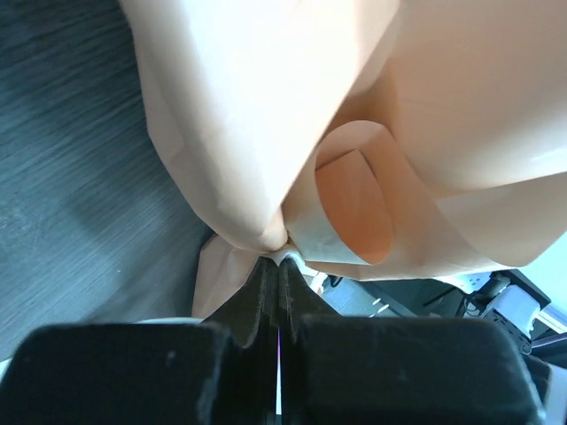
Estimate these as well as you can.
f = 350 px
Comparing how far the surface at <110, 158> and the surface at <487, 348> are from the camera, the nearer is the surface at <487, 348>.
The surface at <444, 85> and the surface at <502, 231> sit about 4.8 cm from each other.
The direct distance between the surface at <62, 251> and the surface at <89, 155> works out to 3.8 cm.
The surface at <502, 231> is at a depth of 10.7 cm.
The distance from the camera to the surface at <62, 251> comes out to 11.4 cm.
